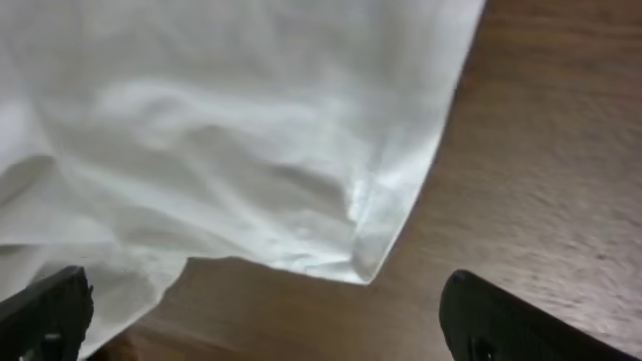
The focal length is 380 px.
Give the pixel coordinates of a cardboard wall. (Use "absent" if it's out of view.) absent
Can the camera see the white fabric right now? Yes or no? yes
